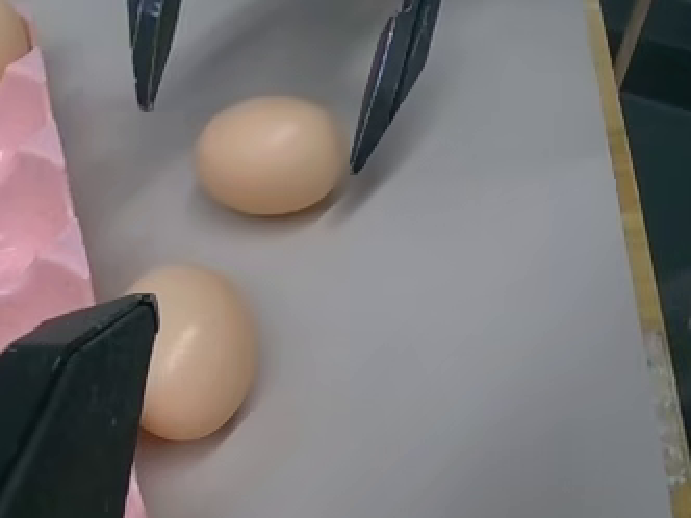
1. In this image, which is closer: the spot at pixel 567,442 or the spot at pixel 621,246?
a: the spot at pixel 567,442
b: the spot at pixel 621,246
a
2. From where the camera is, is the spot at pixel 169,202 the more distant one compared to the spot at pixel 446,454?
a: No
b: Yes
b
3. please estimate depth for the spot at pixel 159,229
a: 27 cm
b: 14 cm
a
